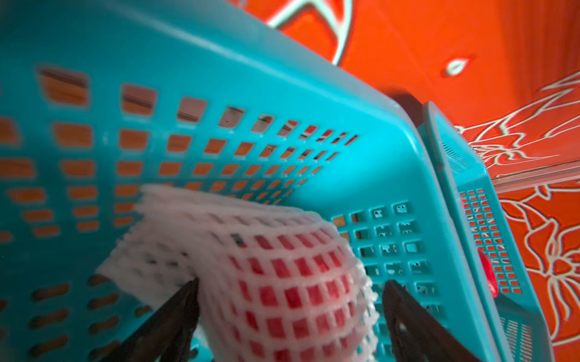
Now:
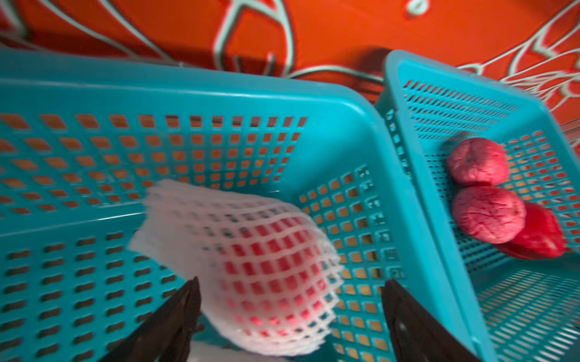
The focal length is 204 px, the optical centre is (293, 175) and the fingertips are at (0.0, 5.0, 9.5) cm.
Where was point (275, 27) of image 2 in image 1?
[330, 40]
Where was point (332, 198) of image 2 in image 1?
[351, 234]
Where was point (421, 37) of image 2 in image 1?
[441, 94]
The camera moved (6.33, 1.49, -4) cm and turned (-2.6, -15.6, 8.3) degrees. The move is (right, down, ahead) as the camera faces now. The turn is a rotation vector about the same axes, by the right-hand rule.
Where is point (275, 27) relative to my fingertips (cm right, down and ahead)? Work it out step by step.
Match in image 1: (330, 40)
Lens distortion: small
Corrected for the turn = (330, 40) rotated by (2.6, 15.6, -8.3) degrees = (370, 6)
Shift in x = 370 - 275 = 95 px
Pixels from centre = 370 - 293 = 77 px
Depth = (focal length * move right - pixels from centre * move ahead) / shift = (204 * 6.33 - 77 * (-4)) / 95 = (1291.32 - (-308)) / 95 = 1599.32 / 95 = 16.8 cm
Right of the camera: about -1.5 cm
Down from the camera: about -11.5 cm
Offset = (right, down, depth) - fingertips = (-1.5, -11.5, 16.8) - (0.0, 5.0, 9.5) = (-1.5, -16.5, 7.3) cm
Between the fingers? no
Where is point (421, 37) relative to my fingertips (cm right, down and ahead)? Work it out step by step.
Match in image 1: (441, 94)
Lens distortion: small
Corrected for the turn = (441, 94) rotated by (2.6, 15.6, -8.3) degrees = (535, 25)
Shift in x = 535 - 421 = 114 px
Pixels from centre = 535 - 293 = 242 px
Depth = (focal length * move right - pixels from centre * move ahead) / shift = (204 * 6.33 - 242 * (-4)) / 114 = (1291.32 - (-968)) / 114 = 2259.32 / 114 = 19.8 cm
Right of the camera: about 12.5 cm
Down from the camera: about -12.6 cm
Offset = (right, down, depth) - fingertips = (12.5, -12.6, 19.8) - (0.0, 5.0, 9.5) = (12.5, -17.6, 10.3) cm
Between the fingers? no
